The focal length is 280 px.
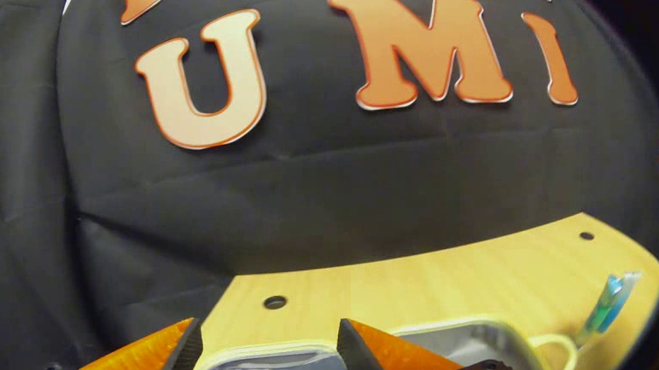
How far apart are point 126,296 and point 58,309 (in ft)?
0.800

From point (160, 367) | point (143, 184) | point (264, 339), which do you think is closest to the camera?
point (160, 367)

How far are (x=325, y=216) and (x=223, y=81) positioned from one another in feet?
1.376

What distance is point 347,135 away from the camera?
0.571m

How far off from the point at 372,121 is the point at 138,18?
0.653 metres

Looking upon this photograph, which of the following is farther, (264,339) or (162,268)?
(162,268)

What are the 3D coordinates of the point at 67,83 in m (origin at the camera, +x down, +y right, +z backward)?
(-0.380, -0.729, -0.467)

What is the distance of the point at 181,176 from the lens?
590 millimetres

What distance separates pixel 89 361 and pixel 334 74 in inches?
42.61

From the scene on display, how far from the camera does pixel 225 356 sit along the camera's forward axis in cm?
31.5

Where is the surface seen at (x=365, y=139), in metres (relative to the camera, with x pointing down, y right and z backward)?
(-0.110, 0.080, -0.575)

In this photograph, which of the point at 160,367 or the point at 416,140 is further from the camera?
the point at 416,140

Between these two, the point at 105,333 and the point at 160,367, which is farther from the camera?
the point at 105,333

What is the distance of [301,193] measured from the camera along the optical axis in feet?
2.028

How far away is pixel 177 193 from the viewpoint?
601 millimetres

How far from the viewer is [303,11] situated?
0.477 meters

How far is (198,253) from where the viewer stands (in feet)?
2.175

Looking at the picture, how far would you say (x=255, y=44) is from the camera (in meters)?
0.496

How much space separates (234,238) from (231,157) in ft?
0.793

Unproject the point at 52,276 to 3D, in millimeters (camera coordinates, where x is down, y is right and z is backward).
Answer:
(261, -697, -388)

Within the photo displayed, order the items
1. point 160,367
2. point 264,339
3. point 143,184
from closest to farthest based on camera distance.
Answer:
point 160,367
point 264,339
point 143,184

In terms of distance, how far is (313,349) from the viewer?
0.342 metres

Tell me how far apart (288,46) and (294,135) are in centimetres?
22.0
